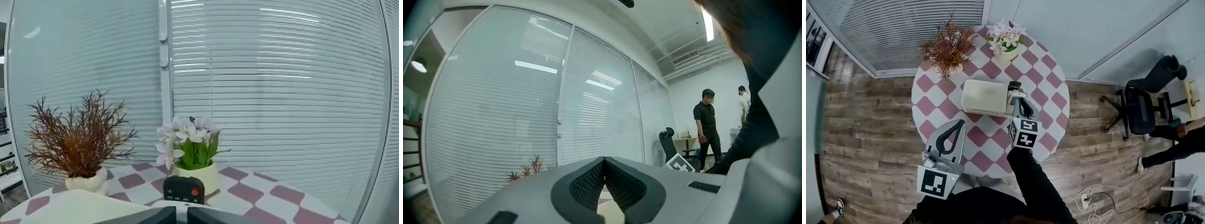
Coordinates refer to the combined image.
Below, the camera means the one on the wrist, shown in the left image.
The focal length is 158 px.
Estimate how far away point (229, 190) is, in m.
0.40
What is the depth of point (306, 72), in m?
0.53
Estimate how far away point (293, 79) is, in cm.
54.0
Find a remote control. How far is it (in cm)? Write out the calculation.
Location: (183, 190)
Edges: (163, 186), (204, 191)
Span in the image = √((204 − 163)² + (191 − 186)²) = 41 px
Physical span ≈ 4.5 cm
Depth = focal length × physical span ÷ span in the image = 158 × 4.5 ÷ 41 = 17.3 cm
